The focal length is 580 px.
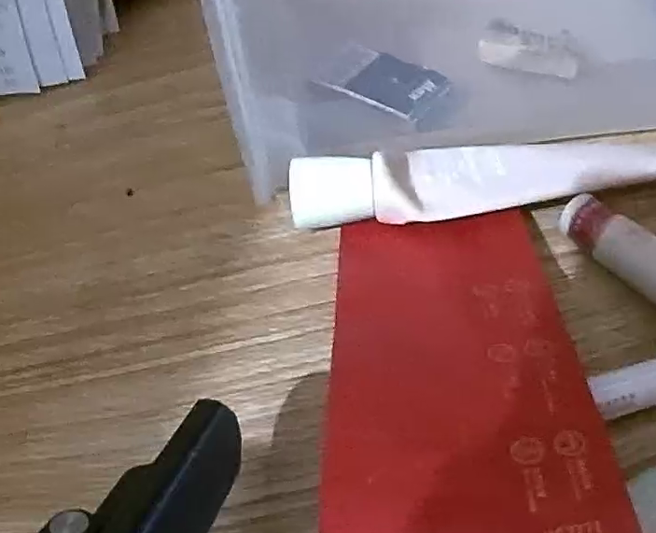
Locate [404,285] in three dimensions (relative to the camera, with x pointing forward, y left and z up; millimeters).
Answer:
(143, -19, -5)

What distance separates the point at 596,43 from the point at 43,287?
0.638ft

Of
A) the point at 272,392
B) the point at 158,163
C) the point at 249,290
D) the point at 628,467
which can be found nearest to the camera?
the point at 628,467

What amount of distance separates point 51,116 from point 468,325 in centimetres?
21.3

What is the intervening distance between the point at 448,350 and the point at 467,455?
29 millimetres

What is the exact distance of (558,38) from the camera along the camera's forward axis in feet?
0.488

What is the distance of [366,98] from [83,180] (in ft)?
0.385

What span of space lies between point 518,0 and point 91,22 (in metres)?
0.208

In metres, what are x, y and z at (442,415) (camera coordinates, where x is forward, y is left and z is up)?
(0.108, -0.022, -0.029)

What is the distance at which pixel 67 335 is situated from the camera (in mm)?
166

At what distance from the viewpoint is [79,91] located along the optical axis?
0.247m

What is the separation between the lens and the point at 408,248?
154mm

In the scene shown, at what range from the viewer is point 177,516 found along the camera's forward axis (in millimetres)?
86

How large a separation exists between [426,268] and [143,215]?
0.102m

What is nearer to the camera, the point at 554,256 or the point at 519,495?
the point at 519,495

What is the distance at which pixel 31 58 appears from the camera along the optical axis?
234 mm

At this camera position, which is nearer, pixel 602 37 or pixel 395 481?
pixel 395 481

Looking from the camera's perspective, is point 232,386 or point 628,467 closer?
point 628,467

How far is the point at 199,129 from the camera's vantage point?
0.216 metres

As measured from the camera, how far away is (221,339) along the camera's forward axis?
0.159 metres

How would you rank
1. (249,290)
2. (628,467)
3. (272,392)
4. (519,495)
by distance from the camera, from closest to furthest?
1. (519,495)
2. (628,467)
3. (272,392)
4. (249,290)

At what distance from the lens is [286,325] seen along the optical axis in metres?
0.158

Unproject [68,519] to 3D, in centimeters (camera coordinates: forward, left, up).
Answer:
(7.7, 4.2, -3.8)
